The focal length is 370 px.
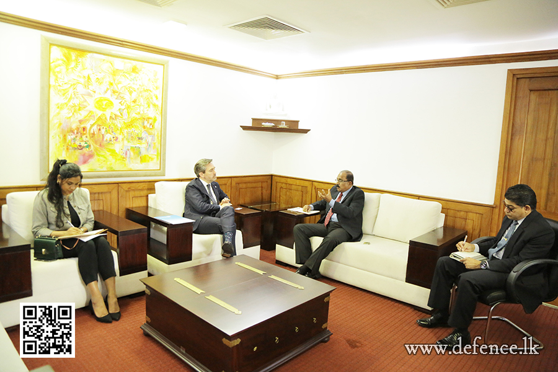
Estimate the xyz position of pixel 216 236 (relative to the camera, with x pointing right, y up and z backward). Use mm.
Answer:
(-688, -552, -4020)

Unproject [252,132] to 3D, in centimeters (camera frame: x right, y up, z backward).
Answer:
(-40, 81, -562)

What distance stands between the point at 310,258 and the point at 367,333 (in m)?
1.10

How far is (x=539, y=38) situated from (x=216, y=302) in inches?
155

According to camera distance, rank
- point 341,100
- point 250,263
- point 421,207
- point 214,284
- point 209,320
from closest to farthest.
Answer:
point 209,320 → point 214,284 → point 250,263 → point 421,207 → point 341,100

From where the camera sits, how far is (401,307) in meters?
3.53

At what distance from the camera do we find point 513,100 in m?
3.77

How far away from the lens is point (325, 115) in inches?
208

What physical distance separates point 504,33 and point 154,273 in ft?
13.8

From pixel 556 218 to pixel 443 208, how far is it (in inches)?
40.7

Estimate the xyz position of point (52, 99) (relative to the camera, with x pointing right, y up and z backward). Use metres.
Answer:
(-2.22, 0.85, -3.60)

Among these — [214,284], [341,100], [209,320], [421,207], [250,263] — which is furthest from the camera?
[341,100]

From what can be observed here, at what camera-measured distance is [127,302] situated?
332 centimetres

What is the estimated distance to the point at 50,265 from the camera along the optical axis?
9.44ft

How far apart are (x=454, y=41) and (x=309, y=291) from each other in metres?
3.11

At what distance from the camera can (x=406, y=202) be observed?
414 centimetres

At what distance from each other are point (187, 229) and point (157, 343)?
4.00 feet

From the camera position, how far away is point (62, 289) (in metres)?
2.93

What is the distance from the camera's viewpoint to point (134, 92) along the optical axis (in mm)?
4164

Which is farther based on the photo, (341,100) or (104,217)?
(341,100)

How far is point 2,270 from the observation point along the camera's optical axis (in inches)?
103

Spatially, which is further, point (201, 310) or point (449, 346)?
point (449, 346)
